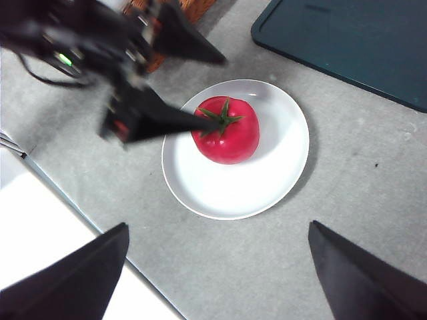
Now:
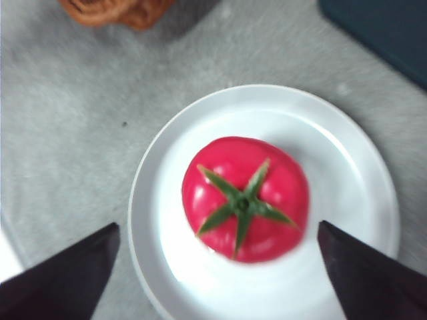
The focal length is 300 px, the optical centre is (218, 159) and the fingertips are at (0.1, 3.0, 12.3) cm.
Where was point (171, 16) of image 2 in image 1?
[168, 60]
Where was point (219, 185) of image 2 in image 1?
[209, 115]
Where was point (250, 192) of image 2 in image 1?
[223, 114]
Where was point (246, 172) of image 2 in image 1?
[220, 105]
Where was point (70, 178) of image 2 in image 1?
[117, 164]
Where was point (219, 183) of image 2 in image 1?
[209, 114]
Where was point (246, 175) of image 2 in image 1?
[220, 106]
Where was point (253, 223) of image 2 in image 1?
[227, 127]
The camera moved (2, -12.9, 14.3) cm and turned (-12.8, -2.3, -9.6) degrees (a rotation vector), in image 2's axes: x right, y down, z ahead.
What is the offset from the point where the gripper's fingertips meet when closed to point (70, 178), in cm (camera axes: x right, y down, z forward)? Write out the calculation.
In image 1: (117, 164)
Lens distortion: small
Corrected for the turn = (117, 164) rotated by (12.8, 2.3, 9.6) degrees = (134, 80)
Parallax in y = 80 - 178 = -98 px
Pixels from centre = 80 - 159 = -79 px
Depth = (focal length * move down - pixels from centre * move ahead) / parallax = (300 * (-12.9) - (-79) * 14.3) / (-98) = (-3870 - (-1129.7)) / (-98) = -2740.3 / (-98) = 28.0 cm
Right of the camera = (x - centre x) * depth / focal length = (70 - 218) * 28.0 / 300 = -13.8 cm
Down from the camera = (y - centre y) * depth / focal length = (178 - 159) * 28.0 / 300 = 1.8 cm
From the fingertips = (right, down, depth) - fingertips = (-13.8, 1.8, 28.0) - (0.1, 3.0, 12.3) = (-13.9, -1.2, 15.7) cm
Would the fingertips close on that exact spot? no
